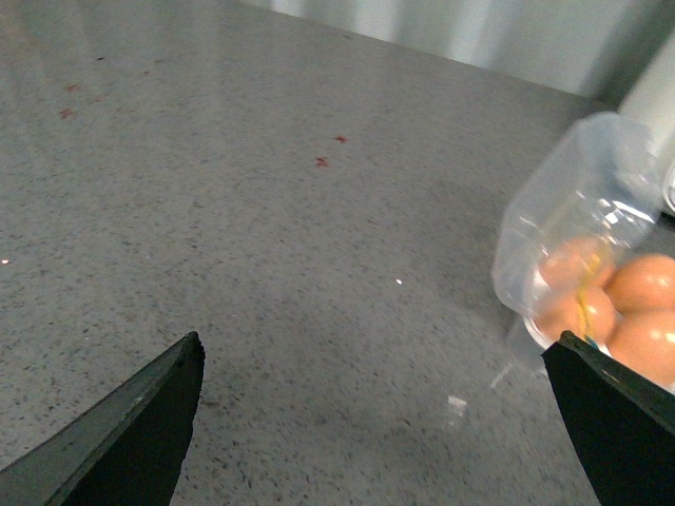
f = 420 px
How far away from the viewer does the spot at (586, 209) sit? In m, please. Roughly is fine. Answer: ~0.17 m
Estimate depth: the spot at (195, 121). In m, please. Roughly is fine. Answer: ~0.42 m
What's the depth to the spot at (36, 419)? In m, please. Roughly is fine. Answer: ~0.20 m
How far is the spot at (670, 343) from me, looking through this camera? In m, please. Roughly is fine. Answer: ~0.22 m
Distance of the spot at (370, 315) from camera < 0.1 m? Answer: No
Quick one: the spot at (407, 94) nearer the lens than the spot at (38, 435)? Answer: No
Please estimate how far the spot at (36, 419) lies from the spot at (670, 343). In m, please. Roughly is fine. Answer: ~0.32 m
